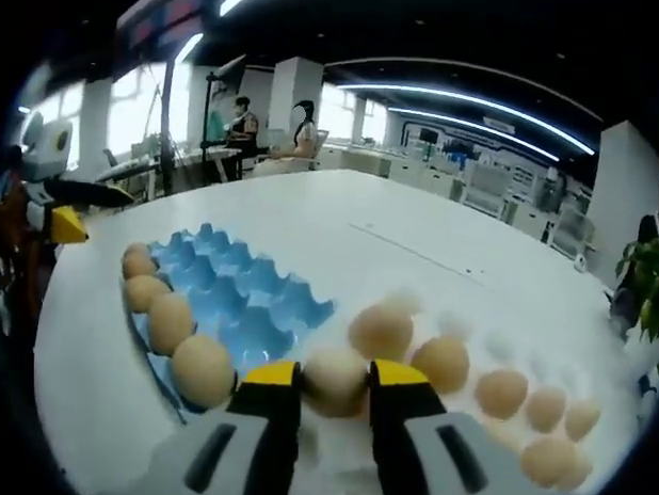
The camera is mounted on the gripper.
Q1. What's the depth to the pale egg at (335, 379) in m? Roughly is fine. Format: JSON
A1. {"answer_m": 0.1}

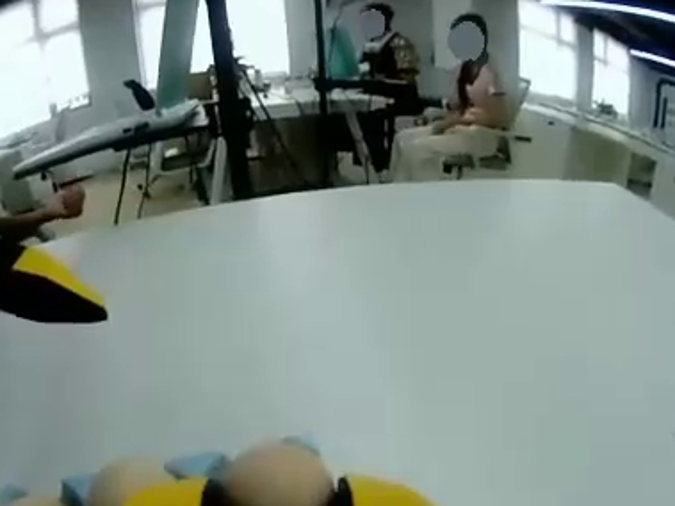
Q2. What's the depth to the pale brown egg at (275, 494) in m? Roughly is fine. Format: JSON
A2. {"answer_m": 0.1}

